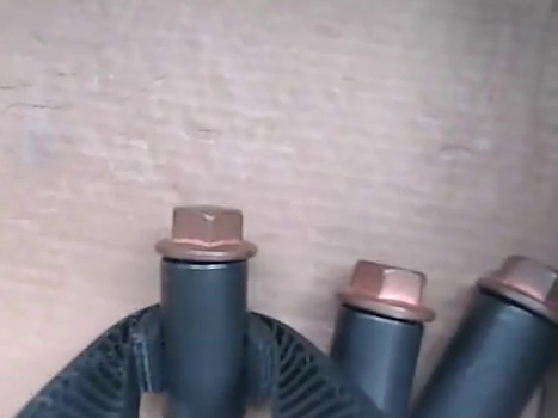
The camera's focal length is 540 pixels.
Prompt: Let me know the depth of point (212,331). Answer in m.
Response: I'd estimate 0.106 m.

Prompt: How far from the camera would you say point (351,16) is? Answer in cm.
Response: The camera is 13.4 cm from point (351,16).

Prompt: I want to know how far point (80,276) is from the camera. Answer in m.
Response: Approximately 0.132 m.

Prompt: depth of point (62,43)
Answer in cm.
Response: I'd estimate 13.8 cm.

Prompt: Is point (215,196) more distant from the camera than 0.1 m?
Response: Yes

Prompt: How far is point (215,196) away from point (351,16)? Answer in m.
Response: I'd say 0.055 m.

